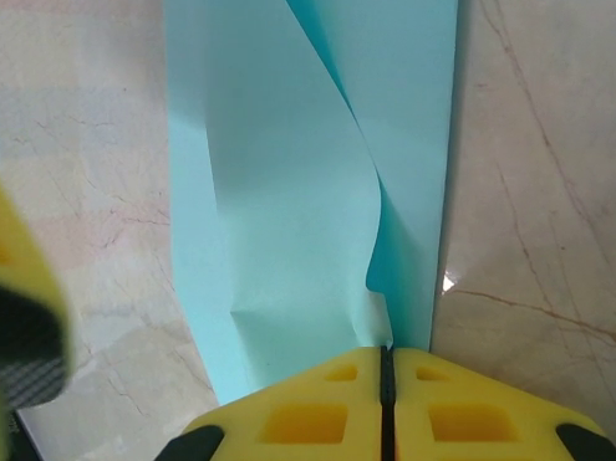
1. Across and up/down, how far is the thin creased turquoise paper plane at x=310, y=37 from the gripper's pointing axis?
In the gripper's own frame, pointing the fingers straight at the thin creased turquoise paper plane at x=310, y=37 calls for a shift of 15 mm to the left and 58 mm up.
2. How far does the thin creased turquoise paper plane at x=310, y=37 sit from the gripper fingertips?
About 65 mm from the thin creased turquoise paper plane at x=310, y=37.
